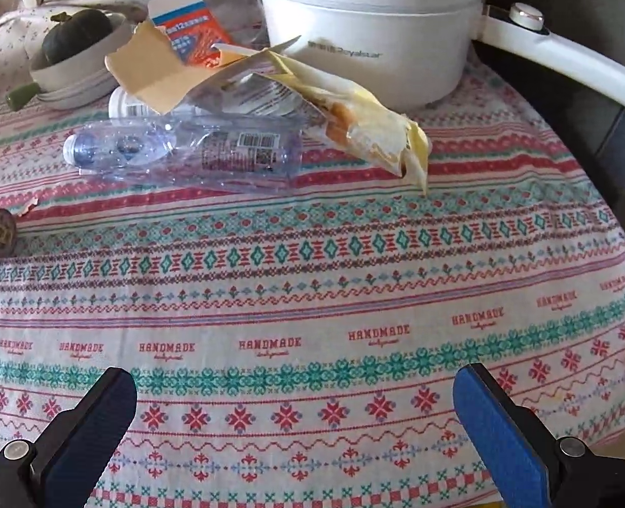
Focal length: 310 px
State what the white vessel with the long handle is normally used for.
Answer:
It is normally used for cooking food.
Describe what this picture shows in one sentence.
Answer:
A gripper's two fingers reach over a table with a patterned cloth, where a clear plastic bottle, an opened yellow packet, other packaging and a white pot sit towards the back.
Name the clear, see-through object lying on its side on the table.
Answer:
An empty-looking plastic bottle
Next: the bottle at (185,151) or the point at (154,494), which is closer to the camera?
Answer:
point at (154,494)
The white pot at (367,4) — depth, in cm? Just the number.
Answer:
23.1
